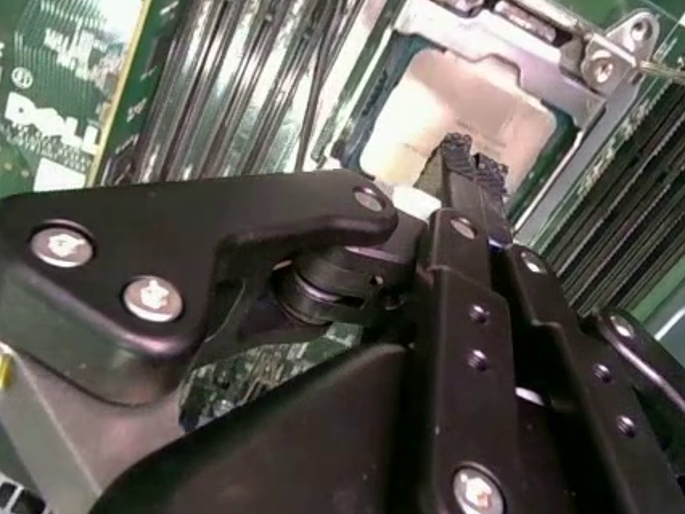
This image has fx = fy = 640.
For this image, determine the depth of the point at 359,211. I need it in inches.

about 4.2 in

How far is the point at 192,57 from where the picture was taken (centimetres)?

about 16.5 cm

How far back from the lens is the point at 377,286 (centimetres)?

about 11.2 cm

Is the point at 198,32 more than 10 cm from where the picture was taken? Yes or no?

yes

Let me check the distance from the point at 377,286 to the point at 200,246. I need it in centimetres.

about 3.8 cm

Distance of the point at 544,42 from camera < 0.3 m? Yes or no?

yes

